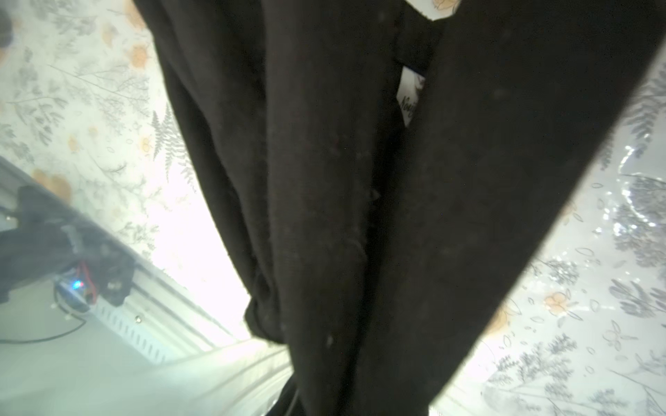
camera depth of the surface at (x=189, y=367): 29 cm
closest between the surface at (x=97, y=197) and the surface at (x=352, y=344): The surface at (x=352, y=344)
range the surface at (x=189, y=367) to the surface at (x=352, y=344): 33 cm
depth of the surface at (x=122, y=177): 27 cm
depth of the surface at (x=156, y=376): 31 cm
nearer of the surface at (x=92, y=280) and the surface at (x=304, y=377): The surface at (x=304, y=377)
